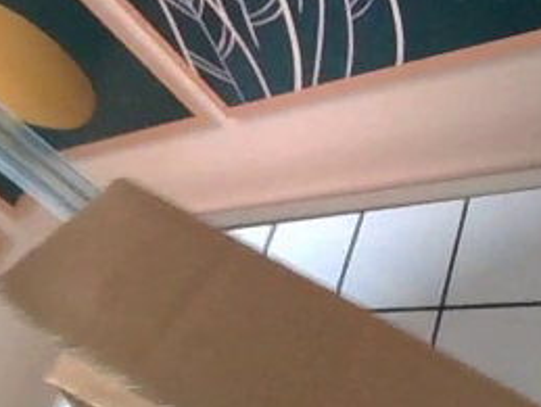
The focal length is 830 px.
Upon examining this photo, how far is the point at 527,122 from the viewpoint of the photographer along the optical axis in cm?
60.0

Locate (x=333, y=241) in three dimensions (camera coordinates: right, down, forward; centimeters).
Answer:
(5.4, 3.2, 70.5)

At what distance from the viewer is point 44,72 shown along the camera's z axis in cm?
76.7

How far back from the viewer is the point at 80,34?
702mm

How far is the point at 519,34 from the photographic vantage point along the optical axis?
538mm

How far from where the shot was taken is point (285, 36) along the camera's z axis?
0.618 metres

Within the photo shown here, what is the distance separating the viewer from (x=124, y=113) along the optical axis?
781mm

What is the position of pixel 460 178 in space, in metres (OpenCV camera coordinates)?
(0.152, -0.020, 0.657)

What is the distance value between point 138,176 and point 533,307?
0.464 meters

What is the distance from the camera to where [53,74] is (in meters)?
0.766

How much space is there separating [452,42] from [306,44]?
0.367 ft

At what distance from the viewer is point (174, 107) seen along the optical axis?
743 millimetres

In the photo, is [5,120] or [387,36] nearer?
[387,36]

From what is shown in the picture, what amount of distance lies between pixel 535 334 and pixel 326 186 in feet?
0.884

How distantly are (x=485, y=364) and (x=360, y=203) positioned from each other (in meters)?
0.213

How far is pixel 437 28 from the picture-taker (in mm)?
558

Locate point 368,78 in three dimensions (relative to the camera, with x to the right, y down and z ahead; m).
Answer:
(0.074, -0.095, 0.624)

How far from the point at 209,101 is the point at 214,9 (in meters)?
0.113

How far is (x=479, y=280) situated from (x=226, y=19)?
0.269 meters
